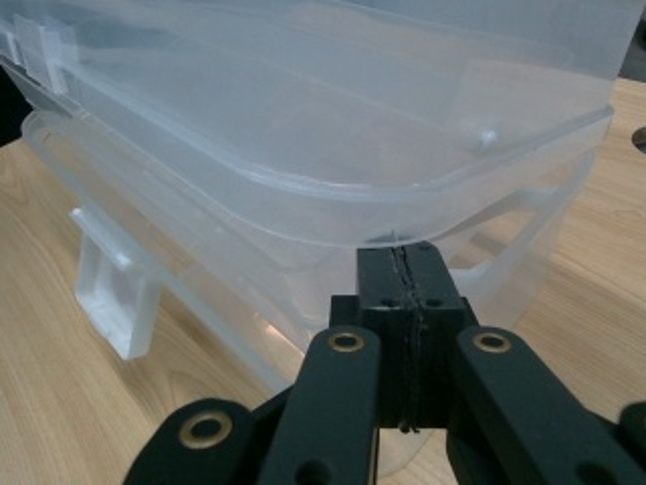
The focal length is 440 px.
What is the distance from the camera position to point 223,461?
52mm

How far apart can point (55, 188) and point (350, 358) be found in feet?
1.512

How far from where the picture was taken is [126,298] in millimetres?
221

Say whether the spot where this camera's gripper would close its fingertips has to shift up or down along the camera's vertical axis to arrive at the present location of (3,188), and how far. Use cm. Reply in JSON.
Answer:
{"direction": "up", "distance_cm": 6.0}

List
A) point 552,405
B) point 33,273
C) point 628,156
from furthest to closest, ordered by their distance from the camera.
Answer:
1. point 33,273
2. point 628,156
3. point 552,405

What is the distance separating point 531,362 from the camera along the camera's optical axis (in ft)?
0.214

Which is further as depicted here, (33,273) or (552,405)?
(33,273)

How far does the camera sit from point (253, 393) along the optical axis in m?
0.254

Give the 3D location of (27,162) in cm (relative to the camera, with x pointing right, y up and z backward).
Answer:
(-31.4, 8.5, -49.0)

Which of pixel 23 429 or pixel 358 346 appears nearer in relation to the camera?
pixel 358 346

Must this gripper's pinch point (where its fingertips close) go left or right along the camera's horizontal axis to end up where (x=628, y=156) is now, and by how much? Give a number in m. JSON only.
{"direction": "right", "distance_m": 0.228}

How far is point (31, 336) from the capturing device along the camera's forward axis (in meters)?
0.316

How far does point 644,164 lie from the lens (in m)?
0.322

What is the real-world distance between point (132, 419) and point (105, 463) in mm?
24

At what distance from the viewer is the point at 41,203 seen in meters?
0.430

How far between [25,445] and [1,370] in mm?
65

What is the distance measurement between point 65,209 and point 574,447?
45.5 centimetres

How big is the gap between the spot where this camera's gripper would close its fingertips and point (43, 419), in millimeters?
258

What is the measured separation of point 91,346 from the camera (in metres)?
0.299

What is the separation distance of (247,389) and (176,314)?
82mm

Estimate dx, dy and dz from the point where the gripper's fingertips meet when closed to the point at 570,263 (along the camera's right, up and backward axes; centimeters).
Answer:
(14.3, -0.7, -16.1)

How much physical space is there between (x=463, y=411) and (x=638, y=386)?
20.5 centimetres

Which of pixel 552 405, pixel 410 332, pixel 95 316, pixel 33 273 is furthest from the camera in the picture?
pixel 33 273

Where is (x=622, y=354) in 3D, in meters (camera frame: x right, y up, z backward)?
(0.164, -0.061, -0.226)

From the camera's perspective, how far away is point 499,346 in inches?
2.76

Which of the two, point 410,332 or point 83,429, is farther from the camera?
point 83,429

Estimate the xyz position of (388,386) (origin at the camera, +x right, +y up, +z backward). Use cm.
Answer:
(1.2, -2.7, -8.2)
